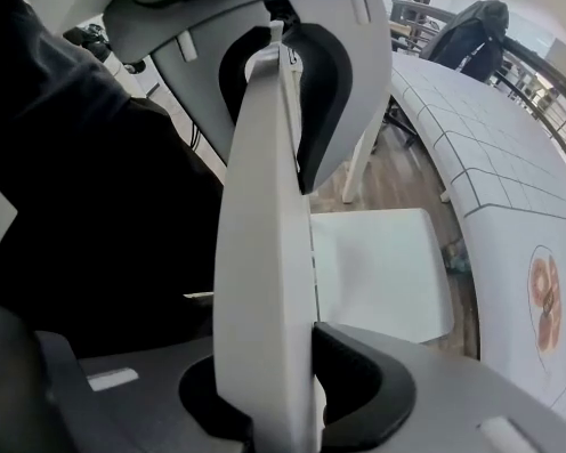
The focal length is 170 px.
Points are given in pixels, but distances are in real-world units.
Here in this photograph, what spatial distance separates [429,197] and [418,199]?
9.5cm

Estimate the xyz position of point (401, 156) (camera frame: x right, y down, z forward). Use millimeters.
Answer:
(830, -511, 1028)

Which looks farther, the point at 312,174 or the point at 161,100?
the point at 161,100

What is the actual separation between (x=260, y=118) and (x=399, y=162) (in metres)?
1.30

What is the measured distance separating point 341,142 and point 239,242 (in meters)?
0.07

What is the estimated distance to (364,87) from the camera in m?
0.06

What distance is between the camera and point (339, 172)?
1033 mm

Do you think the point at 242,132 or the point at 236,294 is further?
the point at 242,132

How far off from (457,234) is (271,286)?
1.28 m

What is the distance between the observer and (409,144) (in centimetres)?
105.1

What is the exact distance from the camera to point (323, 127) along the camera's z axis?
0.263 feet

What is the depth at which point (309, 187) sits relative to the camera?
0.352 feet

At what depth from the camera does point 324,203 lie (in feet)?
3.16

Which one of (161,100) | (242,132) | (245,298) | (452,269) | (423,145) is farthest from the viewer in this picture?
(161,100)

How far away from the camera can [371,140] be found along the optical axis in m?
0.54

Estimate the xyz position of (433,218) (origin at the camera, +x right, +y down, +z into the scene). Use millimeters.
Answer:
(904, -60, 828)

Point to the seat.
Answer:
(379,275)

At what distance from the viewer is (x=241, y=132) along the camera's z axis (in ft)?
0.24
